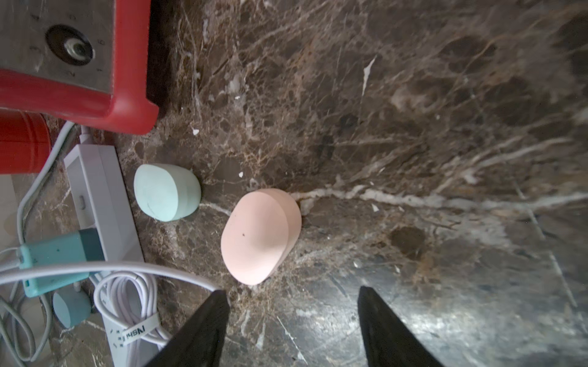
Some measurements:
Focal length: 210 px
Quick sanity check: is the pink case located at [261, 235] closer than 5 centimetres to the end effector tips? Yes
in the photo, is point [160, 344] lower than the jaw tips Yes
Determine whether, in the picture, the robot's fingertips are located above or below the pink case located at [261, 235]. Below
